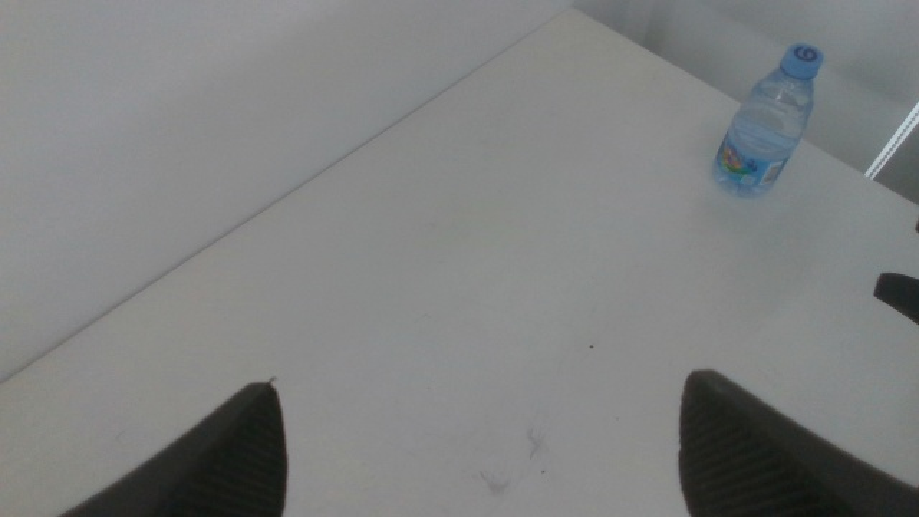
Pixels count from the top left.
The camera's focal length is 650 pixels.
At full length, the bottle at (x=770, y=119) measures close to 5.9 inches.
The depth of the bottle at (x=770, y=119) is 22.6 inches.
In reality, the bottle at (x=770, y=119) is 2.3 inches wide.
